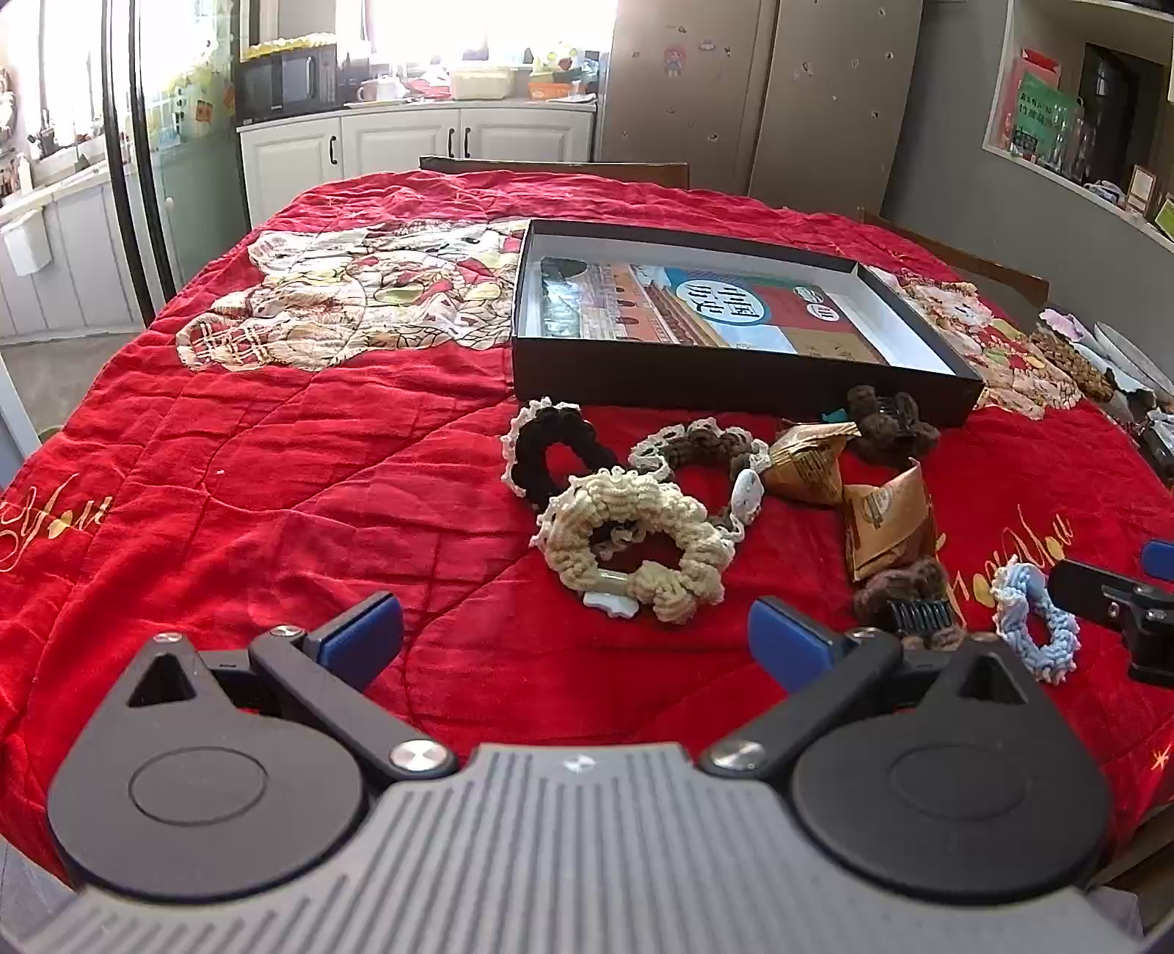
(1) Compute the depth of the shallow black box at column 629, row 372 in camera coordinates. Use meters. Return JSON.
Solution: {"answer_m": 0.289}
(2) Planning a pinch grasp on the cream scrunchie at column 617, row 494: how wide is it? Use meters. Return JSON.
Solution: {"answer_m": 0.045}
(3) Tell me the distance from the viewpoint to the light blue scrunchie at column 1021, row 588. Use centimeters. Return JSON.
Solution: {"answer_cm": 19.2}
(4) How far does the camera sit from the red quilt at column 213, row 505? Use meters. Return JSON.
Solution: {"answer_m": 0.223}
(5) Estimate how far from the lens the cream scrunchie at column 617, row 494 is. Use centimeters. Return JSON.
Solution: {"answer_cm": 20.1}
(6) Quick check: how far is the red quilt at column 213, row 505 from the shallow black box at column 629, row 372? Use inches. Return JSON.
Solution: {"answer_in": 8.9}
